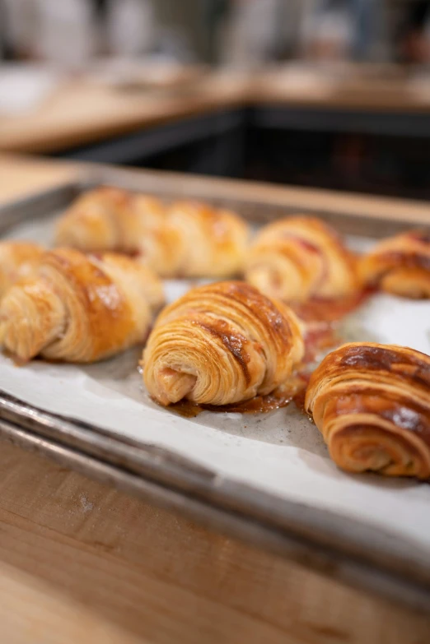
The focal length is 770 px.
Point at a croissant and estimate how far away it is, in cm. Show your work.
Position in the image: (221, 345)
Opposite edges: (145, 365), (298, 327)
Apparent size = √((298 - 145)² + (365 - 327)²) = 158 px
Real size ≈ 9.5 cm
Depth = focal length × real size / apparent size = 770 × 9.5 / 158 = 46.3 cm
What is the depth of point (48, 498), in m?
0.428
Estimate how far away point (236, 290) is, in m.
0.482
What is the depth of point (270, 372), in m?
0.472
